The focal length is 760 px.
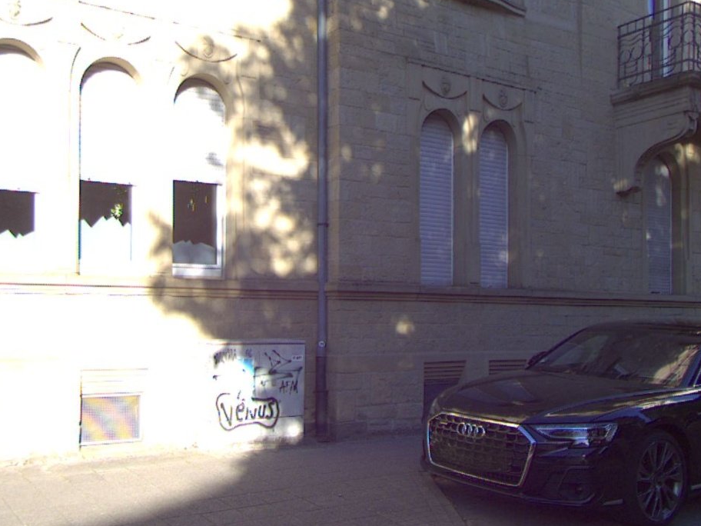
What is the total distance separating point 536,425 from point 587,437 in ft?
1.14

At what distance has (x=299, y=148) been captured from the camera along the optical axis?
8698mm

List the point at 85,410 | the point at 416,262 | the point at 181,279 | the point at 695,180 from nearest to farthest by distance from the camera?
the point at 85,410 < the point at 181,279 < the point at 416,262 < the point at 695,180

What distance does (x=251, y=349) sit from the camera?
25.5 ft

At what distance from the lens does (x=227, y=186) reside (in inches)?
324

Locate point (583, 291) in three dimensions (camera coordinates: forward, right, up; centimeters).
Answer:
(1105, 321, -39)

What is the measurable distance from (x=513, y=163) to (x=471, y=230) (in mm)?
1254

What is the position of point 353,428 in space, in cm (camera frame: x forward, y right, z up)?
(858, 3, -181)

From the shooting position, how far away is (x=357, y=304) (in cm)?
873

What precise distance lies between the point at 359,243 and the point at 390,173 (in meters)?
0.93

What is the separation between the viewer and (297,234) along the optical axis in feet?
28.2

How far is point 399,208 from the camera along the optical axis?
30.0 feet

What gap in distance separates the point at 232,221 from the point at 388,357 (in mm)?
2396

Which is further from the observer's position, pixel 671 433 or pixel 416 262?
pixel 416 262

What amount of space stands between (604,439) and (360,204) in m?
4.10

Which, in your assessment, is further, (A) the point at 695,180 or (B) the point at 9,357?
(A) the point at 695,180

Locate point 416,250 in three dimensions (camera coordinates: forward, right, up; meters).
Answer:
(9.30, 0.77, 0.14)

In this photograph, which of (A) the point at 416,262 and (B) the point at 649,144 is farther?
(B) the point at 649,144

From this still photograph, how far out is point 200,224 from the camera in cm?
1211

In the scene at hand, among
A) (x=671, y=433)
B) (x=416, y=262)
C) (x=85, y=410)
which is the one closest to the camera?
(x=671, y=433)

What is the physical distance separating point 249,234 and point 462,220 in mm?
2969

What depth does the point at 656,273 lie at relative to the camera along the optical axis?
41.5ft

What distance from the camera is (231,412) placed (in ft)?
25.0
